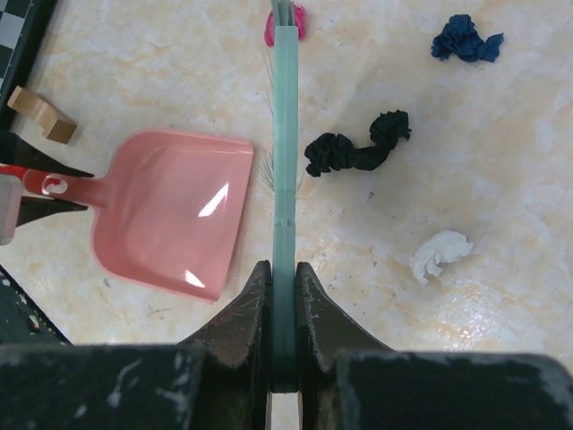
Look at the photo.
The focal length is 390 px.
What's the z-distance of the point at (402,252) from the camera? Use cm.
30.6
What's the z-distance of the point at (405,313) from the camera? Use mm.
302
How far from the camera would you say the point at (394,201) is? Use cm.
31.1
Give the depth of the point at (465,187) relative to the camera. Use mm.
294
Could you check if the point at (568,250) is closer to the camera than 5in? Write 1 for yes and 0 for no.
0
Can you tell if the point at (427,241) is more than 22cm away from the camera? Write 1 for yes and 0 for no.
1
